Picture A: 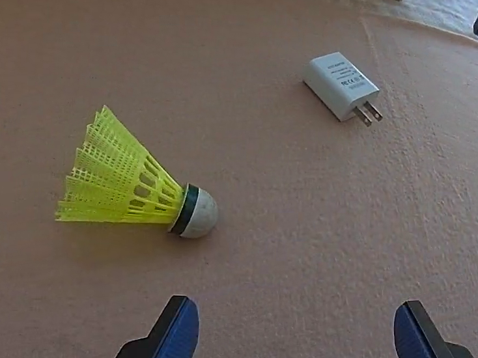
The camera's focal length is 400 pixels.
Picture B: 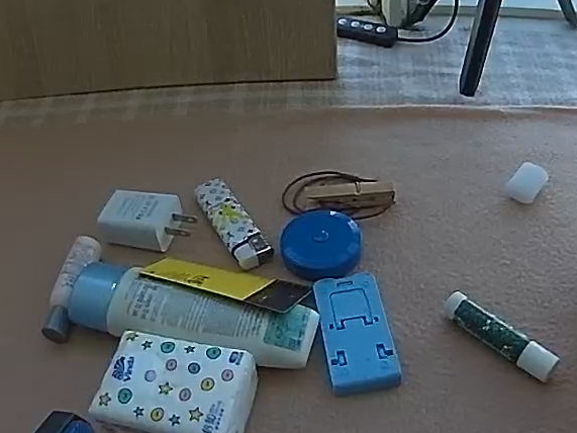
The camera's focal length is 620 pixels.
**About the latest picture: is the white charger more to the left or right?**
left

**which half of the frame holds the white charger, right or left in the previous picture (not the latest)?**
right

